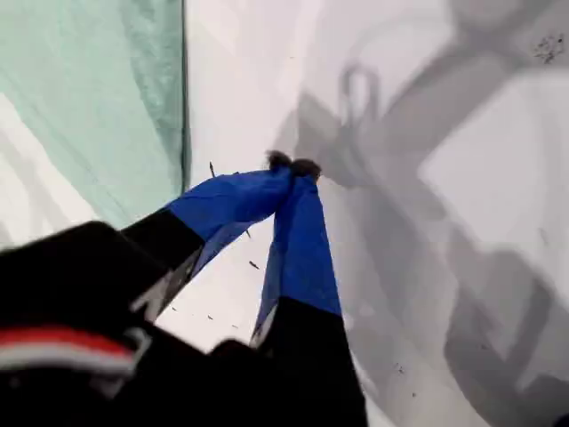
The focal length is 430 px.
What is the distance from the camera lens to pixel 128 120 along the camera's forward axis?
259mm

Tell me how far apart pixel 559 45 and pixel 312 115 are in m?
0.083

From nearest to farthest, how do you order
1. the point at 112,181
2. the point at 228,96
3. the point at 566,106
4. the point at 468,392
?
the point at 566,106, the point at 468,392, the point at 228,96, the point at 112,181

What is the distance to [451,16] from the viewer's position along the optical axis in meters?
0.129

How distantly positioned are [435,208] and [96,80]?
8.80 inches

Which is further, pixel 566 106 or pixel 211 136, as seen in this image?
pixel 211 136

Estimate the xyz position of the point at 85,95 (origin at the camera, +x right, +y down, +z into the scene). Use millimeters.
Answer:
(-127, -77, 286)

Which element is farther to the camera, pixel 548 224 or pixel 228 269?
pixel 228 269

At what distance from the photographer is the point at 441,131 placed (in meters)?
0.138

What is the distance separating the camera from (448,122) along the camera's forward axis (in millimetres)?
136

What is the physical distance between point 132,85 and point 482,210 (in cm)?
19.7

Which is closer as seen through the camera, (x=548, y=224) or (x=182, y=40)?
(x=548, y=224)

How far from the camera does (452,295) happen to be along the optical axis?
0.147 metres

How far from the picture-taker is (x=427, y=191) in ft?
0.478

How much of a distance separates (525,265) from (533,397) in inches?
1.66

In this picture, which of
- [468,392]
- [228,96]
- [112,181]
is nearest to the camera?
[468,392]

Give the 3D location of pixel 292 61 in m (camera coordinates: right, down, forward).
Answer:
(0.004, -0.060, 0.173)

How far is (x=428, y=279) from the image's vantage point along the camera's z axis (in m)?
0.152

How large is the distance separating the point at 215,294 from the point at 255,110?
10.4cm

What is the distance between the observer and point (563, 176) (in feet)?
0.388

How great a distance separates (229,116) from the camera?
0.203 meters

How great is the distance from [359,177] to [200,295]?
13.0 cm

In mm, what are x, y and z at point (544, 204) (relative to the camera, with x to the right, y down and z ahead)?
(73, -3, 123)
